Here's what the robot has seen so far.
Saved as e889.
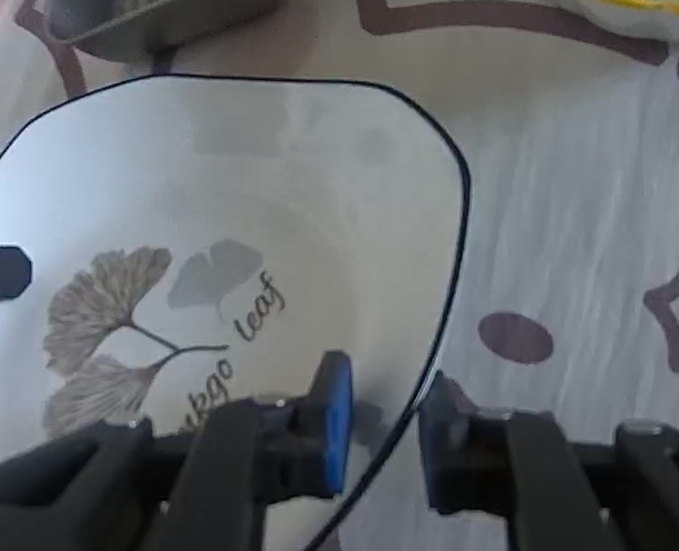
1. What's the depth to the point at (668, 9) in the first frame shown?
About 17.0 cm from the camera.
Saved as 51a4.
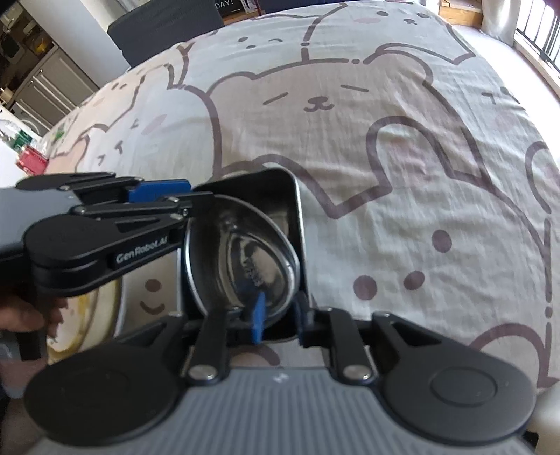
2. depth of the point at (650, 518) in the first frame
I'd say 6.9 cm.
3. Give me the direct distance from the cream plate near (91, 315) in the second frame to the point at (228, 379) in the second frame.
It's about 23.6 cm.
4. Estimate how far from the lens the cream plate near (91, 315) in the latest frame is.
Depth: 20.4 cm.
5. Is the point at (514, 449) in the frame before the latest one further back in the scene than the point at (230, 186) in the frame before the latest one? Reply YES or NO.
NO
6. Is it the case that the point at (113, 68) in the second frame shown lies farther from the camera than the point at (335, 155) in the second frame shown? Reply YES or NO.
YES
